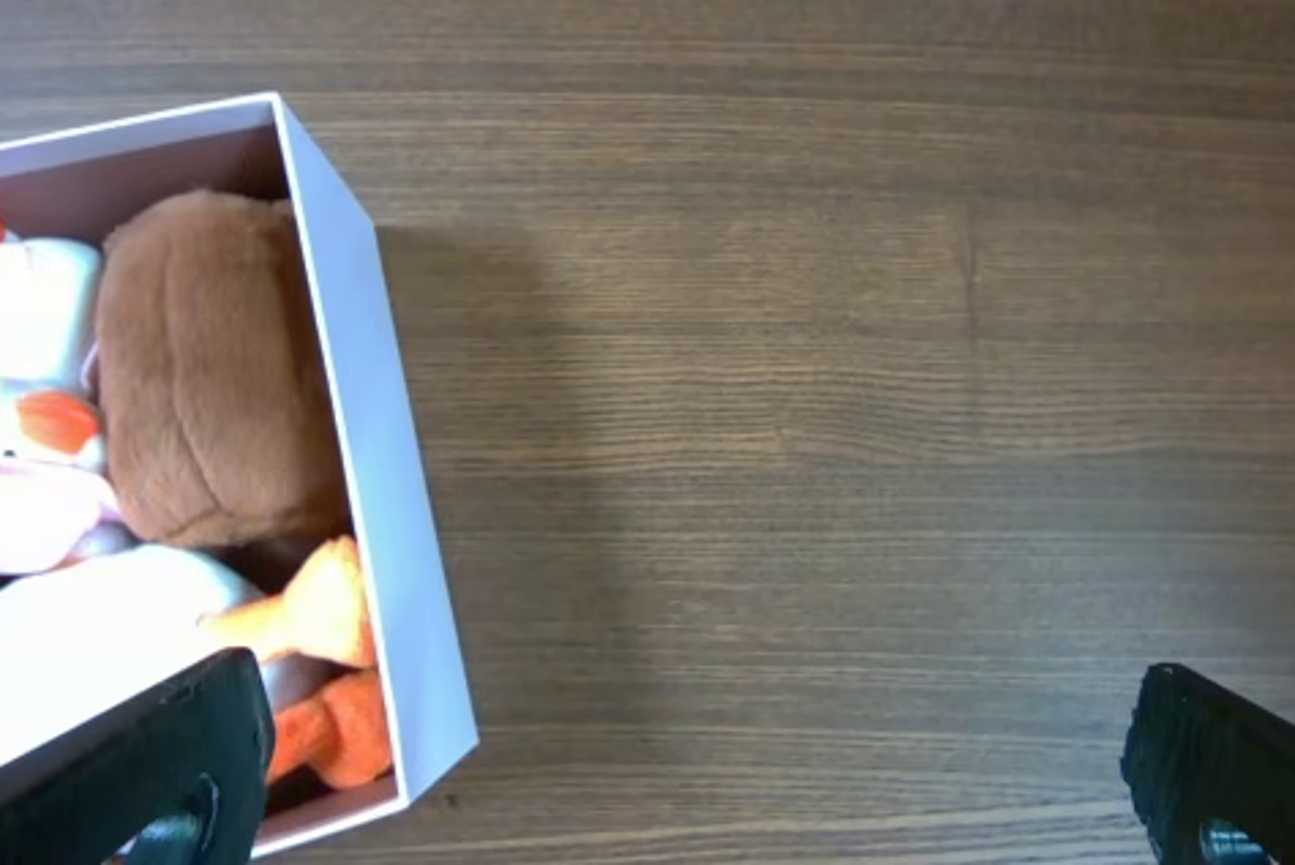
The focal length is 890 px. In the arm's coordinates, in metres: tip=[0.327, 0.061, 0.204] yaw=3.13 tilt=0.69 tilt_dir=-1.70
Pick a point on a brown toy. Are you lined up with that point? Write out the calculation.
Brown toy: pixel (222, 443)
Spot straight below the gripper: (655, 633)
Offset right in the image ≈ -0.118 m
Offset up in the image ≈ 0.051 m
Image right, in the arm's axes = (cos(yaw), sin(yaw)) = (cos(3.13), sin(3.13)) = (-1.000, 0.012)
Image up, in the arm's axes = (-sin(yaw), cos(yaw)) = (-0.012, -1.000)
Move = offset right × image right + offset up × image up = -0.118 × (-1.000, 0.012) + 0.051 × (-0.012, -1.000) = (0.117, -0.052) m
Target = tip + move = (0.327, 0.061) + (0.117, -0.052) = (0.444, 0.009) m
Length of the move = √(0.117² + (-0.052)²) = 0.128 m
Lined up (within 0.02 m)? 0.128 ≥ 0.02, so no
